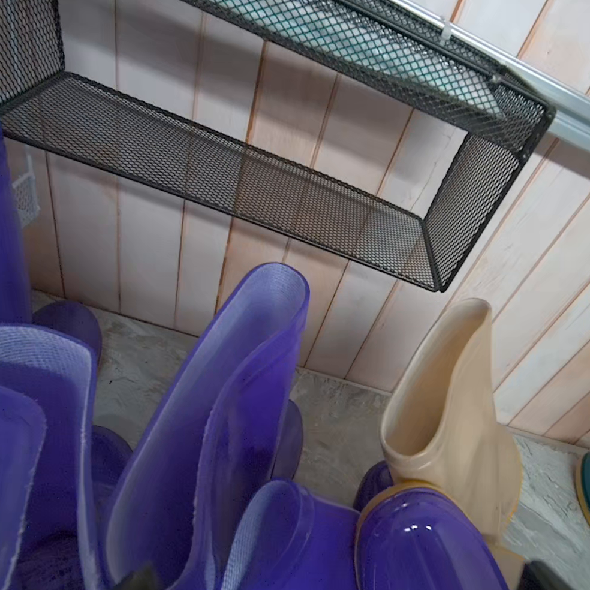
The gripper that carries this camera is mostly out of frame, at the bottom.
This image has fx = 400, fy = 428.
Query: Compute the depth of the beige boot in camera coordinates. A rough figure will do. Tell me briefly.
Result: Its depth is about 256 mm.
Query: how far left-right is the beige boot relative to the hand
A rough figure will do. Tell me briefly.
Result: About 69 mm to the right, I think.
